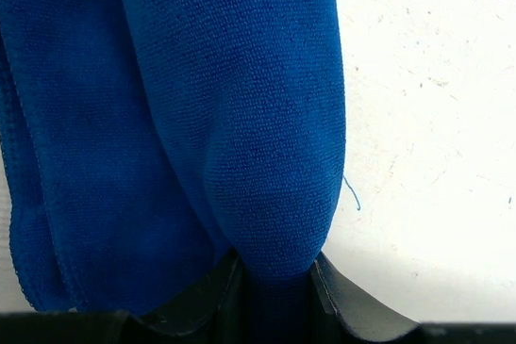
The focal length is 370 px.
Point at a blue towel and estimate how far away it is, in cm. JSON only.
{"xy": [171, 119], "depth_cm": 12.3}
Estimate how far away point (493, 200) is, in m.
0.254
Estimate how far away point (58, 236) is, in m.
0.144
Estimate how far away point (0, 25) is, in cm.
12.8
